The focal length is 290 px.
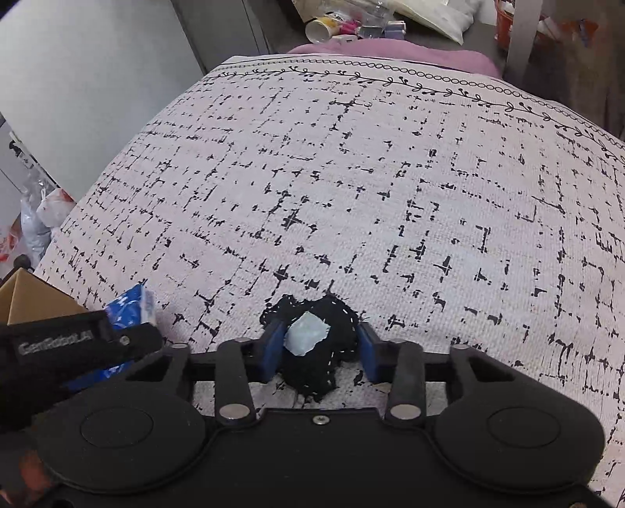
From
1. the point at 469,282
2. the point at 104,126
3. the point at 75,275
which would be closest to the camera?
the point at 469,282

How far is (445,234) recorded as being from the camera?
0.179m

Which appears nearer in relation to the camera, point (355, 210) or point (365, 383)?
point (365, 383)

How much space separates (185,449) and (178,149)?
1.136 ft

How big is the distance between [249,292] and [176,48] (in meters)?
1.476

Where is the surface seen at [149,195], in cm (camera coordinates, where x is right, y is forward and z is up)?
(-19.1, 28.1, 6.8)

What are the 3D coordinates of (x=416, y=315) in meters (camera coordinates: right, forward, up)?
(0.053, 0.155, -0.033)

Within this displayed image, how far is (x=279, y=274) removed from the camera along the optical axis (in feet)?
0.643

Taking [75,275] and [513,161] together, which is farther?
[75,275]

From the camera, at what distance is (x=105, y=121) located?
91.4cm

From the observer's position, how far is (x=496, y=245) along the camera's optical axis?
166mm

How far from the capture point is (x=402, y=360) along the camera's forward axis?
8.2cm

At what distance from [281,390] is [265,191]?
6.37 inches

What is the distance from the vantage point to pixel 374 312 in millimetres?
163

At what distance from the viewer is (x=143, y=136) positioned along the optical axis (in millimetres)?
348

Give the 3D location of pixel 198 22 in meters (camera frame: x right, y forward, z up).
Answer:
(-0.565, 0.922, 1.076)

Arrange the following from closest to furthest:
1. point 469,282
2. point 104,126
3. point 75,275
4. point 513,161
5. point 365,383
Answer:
point 365,383 → point 469,282 → point 513,161 → point 75,275 → point 104,126

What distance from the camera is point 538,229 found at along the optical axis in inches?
6.47

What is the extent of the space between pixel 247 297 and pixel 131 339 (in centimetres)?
9.2

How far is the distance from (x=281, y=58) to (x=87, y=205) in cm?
36.6

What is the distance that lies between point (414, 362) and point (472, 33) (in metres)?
0.706

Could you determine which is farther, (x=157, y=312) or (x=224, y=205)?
(x=224, y=205)

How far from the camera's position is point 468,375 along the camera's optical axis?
0.069 m
